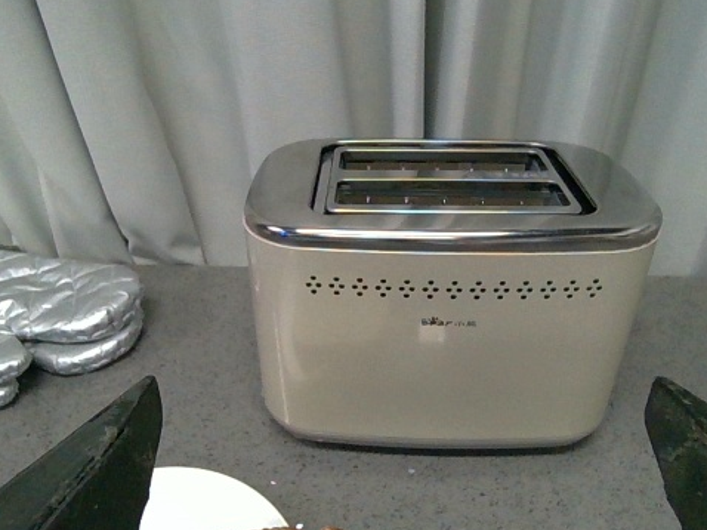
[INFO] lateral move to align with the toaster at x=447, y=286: 0.050 m to the right
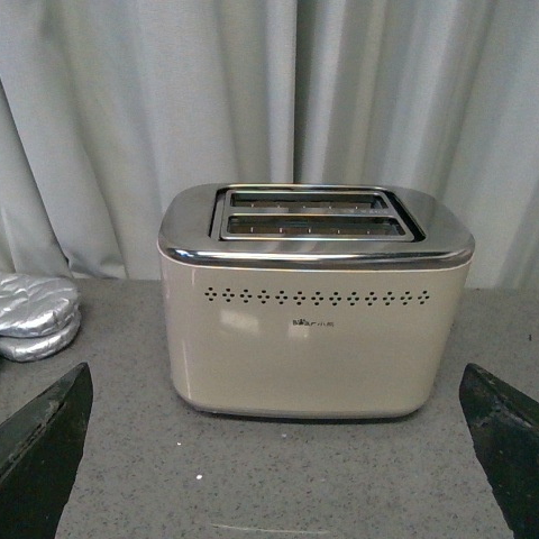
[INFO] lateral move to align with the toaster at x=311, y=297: 0.052 m to the right
